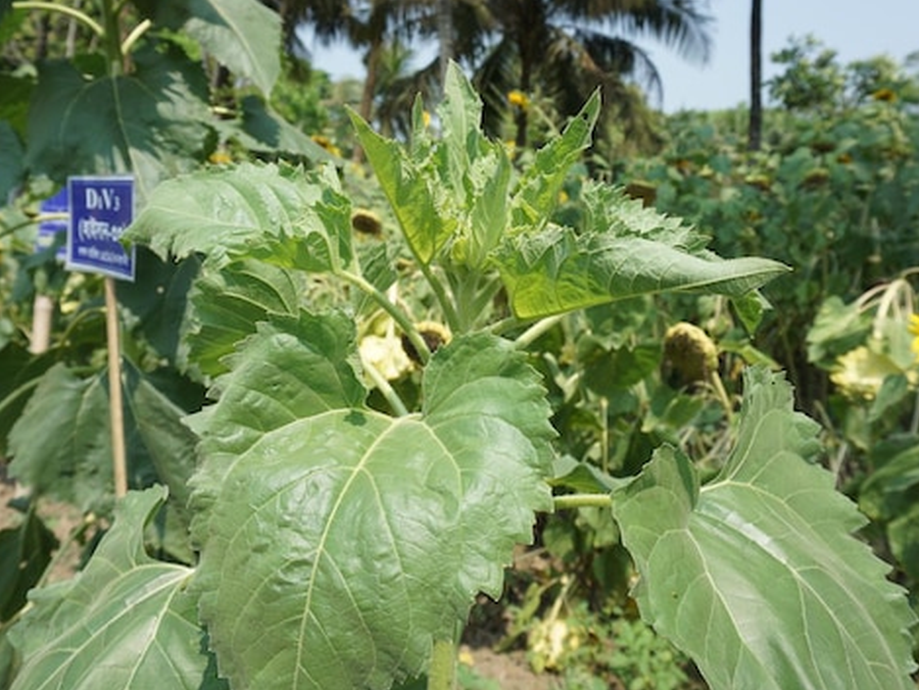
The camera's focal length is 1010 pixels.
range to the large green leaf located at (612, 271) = 25 in
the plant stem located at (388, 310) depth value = 30 in
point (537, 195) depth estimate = 29 in
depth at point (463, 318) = 31 in
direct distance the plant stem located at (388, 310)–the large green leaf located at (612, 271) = 7 in
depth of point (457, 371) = 26 in
